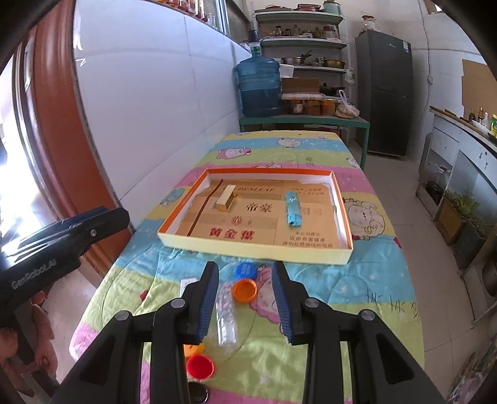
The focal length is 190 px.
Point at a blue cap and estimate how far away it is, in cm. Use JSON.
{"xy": [246, 270], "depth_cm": 24.6}
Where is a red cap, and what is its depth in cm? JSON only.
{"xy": [200, 367], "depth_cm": 15.7}
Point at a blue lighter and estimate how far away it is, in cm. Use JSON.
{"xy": [292, 209], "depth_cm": 32.7}
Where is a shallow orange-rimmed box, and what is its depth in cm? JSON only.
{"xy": [322, 222], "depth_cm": 31.2}
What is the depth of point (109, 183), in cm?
28.3
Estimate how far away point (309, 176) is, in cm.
40.6
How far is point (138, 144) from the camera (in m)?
0.344
